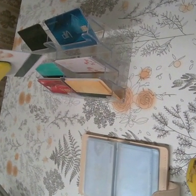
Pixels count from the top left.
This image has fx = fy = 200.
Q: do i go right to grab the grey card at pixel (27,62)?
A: no
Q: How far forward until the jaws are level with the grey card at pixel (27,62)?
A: The gripper's remaining advance to be level with the grey card at pixel (27,62) is 15.3 cm.
